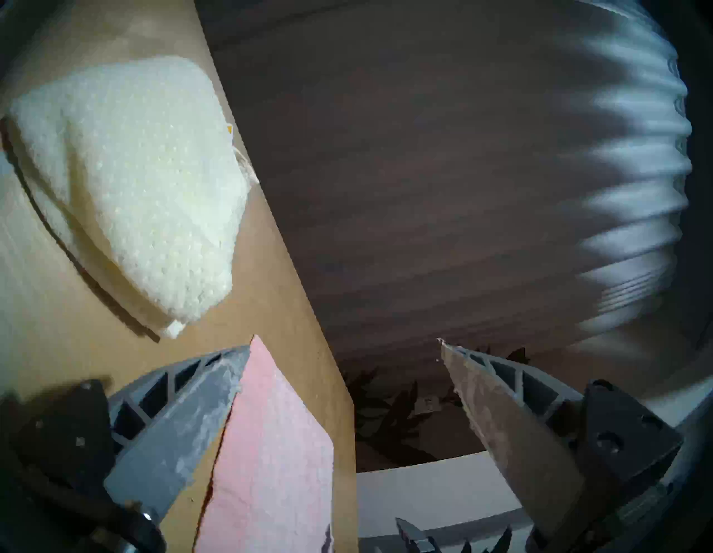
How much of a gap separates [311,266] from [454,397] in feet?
3.07

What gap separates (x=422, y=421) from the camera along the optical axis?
1.26m

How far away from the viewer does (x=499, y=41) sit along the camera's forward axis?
757mm

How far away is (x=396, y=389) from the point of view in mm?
1643

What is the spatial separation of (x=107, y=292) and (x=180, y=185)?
86mm

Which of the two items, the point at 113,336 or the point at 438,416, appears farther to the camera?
the point at 438,416

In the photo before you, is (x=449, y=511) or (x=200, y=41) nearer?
(x=200, y=41)

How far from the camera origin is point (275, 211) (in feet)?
3.44

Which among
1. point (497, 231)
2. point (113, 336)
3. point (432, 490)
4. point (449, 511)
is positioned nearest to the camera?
point (113, 336)

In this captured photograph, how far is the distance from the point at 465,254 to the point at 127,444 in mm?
1250

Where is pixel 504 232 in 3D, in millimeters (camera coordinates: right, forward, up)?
(659, 1121, 184)

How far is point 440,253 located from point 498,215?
0.28m

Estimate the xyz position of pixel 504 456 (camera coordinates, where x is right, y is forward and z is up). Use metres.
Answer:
(0.044, 0.069, -0.052)

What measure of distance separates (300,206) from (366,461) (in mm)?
1211

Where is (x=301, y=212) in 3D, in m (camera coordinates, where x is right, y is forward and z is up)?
(-0.196, 1.052, 0.246)

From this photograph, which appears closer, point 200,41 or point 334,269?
point 200,41

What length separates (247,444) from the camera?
0.26 meters

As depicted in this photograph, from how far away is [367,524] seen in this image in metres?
0.71

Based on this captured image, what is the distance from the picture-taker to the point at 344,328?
4.456 feet

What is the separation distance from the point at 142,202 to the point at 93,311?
0.249 feet

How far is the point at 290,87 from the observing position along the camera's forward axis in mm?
828

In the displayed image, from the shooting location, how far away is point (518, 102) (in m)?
0.86

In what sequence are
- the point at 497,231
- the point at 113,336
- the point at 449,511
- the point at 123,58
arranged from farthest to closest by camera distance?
the point at 497,231
the point at 449,511
the point at 123,58
the point at 113,336
